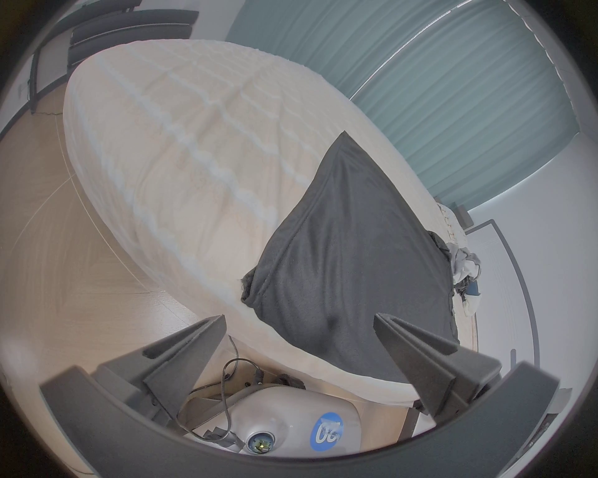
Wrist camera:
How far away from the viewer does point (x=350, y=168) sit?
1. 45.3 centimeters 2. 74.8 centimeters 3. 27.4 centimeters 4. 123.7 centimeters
3. 27.4 centimeters
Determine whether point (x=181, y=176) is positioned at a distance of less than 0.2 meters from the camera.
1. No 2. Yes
2. Yes
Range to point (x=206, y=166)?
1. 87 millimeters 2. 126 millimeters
2. 126 millimeters
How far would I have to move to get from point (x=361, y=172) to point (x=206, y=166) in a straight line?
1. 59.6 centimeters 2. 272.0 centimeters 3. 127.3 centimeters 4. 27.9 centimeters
4. 27.9 centimeters
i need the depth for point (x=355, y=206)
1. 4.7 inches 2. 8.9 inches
2. 8.9 inches
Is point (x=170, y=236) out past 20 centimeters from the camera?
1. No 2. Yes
1. No
